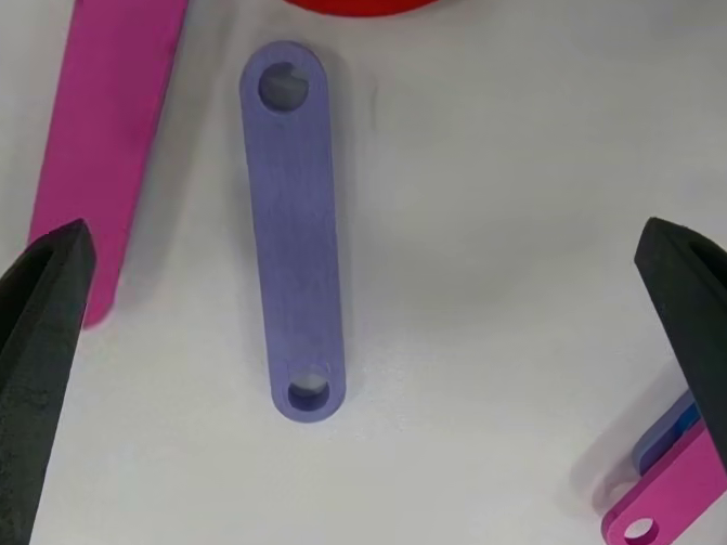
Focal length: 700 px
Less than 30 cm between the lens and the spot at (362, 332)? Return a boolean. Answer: True
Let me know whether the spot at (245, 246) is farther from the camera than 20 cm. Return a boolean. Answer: False
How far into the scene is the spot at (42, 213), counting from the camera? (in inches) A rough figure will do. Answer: It's 5 in away.
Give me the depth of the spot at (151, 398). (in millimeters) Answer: Close to 168 mm.
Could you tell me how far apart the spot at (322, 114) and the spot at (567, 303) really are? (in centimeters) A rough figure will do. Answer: It comes to 8 cm.
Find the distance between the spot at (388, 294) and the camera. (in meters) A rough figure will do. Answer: Somewhere near 0.17 m.
